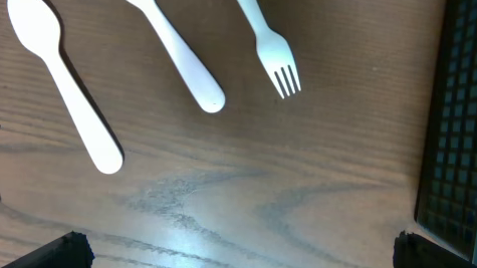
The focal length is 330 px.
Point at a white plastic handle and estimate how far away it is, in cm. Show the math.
Position in the image: (106, 156)
Opposite edges: (55, 54), (114, 172)
Apparent size = √((114 − 55)² + (172 − 54)²) = 132 px
Actual size ≈ 10.7 cm
Depth = focal length × actual size ÷ apparent size = 330 × 10.7 ÷ 132 = 26.7 cm
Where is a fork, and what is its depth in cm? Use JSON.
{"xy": [273, 49], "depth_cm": 26.6}
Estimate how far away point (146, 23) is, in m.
0.269
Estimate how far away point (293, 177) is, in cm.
27.6
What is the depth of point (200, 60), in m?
0.269
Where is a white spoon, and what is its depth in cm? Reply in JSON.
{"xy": [34, 21], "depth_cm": 26.1}
